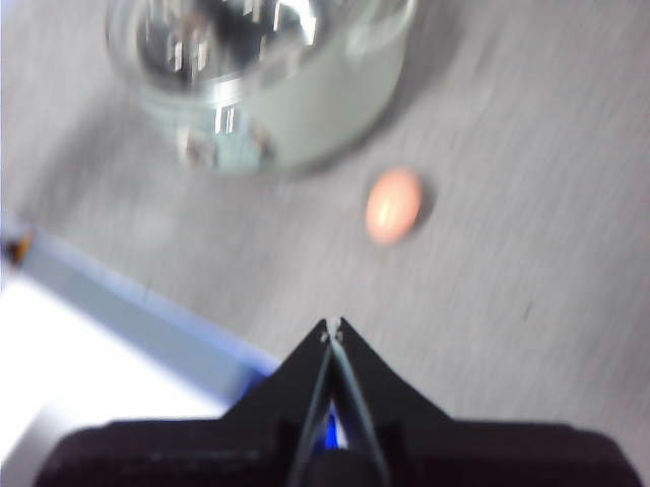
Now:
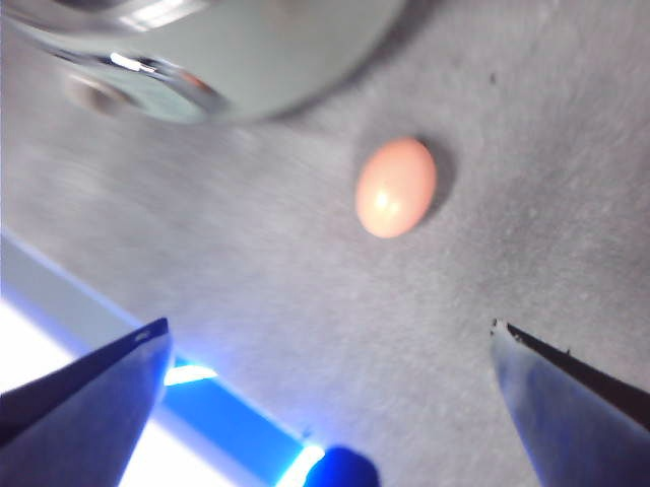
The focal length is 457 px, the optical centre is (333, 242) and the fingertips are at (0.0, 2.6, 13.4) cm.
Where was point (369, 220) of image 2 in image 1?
[376, 226]
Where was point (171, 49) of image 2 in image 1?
[258, 112]
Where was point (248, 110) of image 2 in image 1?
[296, 156]
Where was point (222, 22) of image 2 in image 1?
[293, 93]
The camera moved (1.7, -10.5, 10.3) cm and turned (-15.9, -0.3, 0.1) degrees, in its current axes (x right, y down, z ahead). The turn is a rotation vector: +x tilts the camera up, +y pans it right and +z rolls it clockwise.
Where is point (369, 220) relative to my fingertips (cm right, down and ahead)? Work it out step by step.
Match in image 1: (376, 226)
Lens distortion: small
Corrected for the turn = (376, 226) rotated by (15.9, 0.3, -0.1) degrees = (381, 94)
Disparity in y = 94 − 220 = -126 px
Pixels from centre = 94 − 242 = -148 px
Depth = (focal length × move down − pixels from centre × move ahead) / disparity = (457 × (-10.5) − (-148) × 10.3) / (-126) = (-4798.5 − (-1524.4)) / (-126) = -3274.1 / (-126) = 26.0 cm
Right of the camera = (x − centre x) × depth / focal length = (369 − 333) × 26.0 / 457 = 2.0 cm
Down from the camera = (y − centre y) × depth / focal length = (220 − 242) × 26.0 / 457 = -1.3 cm
From the fingertips = (right, down, depth) − fingertips = (2.0, -1.3, 26.0) − (0.0, 2.6, 13.4) = (2.0, -3.9, 12.6) cm
Would closing now pinch that exact spot? no
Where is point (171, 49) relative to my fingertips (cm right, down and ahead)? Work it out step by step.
Match in image 1: (258, 112)
Lens distortion: small
Corrected for the turn = (258, 112) rotated by (15.9, 0.3, -0.1) degrees = (250, -41)
Disparity in y = -41 − 49 = -90 px
Pixels from centre = -41 − 242 = -283 px
Depth = (focal length × move down − pixels from centre × move ahead) / disparity = (457 × (-10.5) − (-283) × 10.3) / (-90) = (-4798.5 − (-2914.9)) / (-90) = -1883.6 / (-90) = 20.9 cm
Right of the camera = (x − centre x) × depth / focal length = (171 − 333) × 20.9 / 457 = -7.4 cm
Down from the camera = (y − centre y) × depth / focal length = (49 − 242) × 20.9 / 457 = -8.8 cm
From the fingertips = (right, down, depth) − fingertips = (-7.4, -8.8, 20.9) − (0.0, 2.6, 13.4) = (-7.4, -11.4, 7.5) cm
Would closing now pinch that exact spot? no
